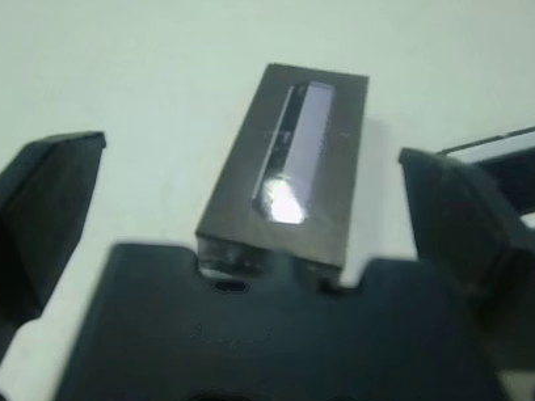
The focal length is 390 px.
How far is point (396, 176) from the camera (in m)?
0.191
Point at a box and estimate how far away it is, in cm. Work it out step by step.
Location: (283, 190)
Endpoints: (224, 165), (354, 183)
Size in pixels = √((354 - 224)² + (183 - 165)²) = 131 px
Actual size ≈ 5.3 cm
Depth = focal length × actual size / size in pixels = 390 × 5.3 / 131 = 15.8 cm
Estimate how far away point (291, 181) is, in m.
0.156
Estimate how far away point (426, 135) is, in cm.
21.0
